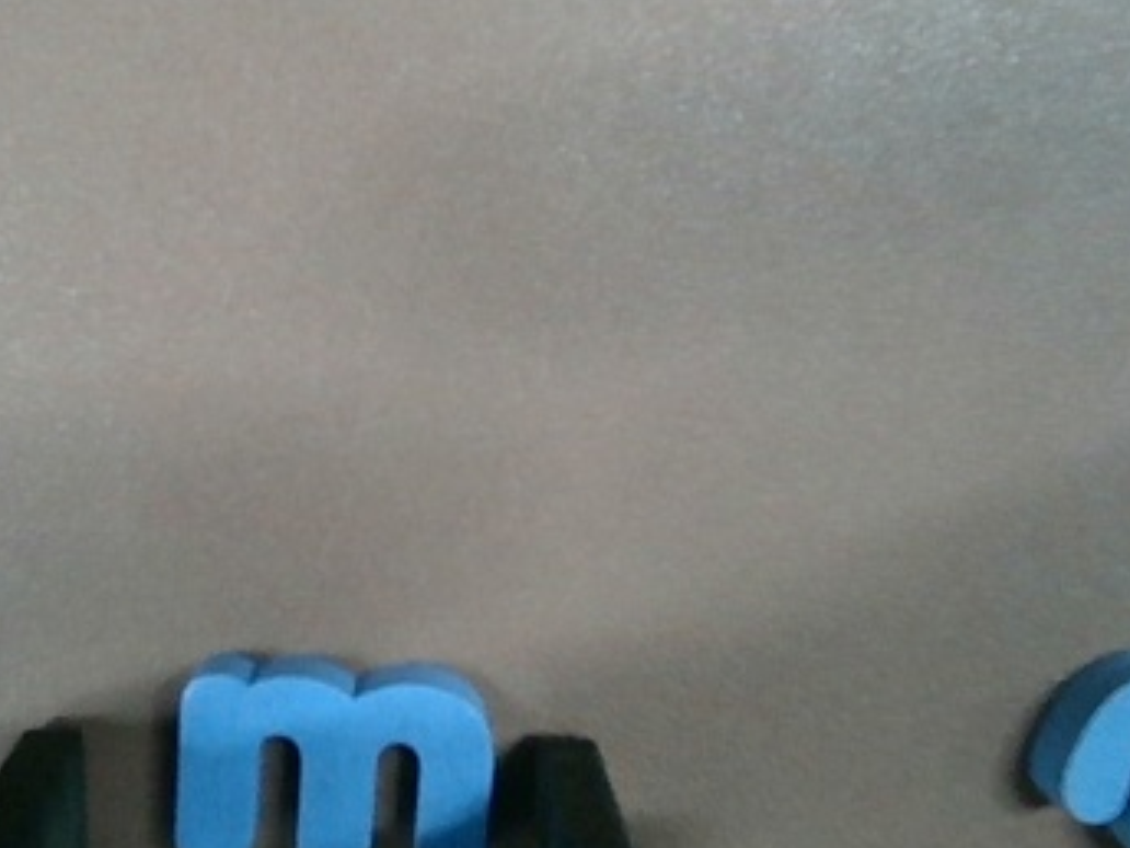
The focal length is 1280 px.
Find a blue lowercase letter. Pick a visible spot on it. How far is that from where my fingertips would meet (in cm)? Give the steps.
Where the fingertips would meet: at (308, 830), depth ≈ 16.4 cm
Blue lowercase letter: at (330, 770), depth ≈ 14.6 cm
Forward = object depth - fingertip depth = 14.6 - 16.4 = -1.8 cm
Right of the fingertips ≈ 0.4 cm
Down from the fingertips ≈ -1.4 cm
Straight-line distance = √(forward² + right² + down²) = √((-1.8)² + 0.4² + (-1.4)²) = 2.3 cm
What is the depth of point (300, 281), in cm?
15.0
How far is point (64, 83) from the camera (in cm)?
14.9
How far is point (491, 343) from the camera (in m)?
0.151
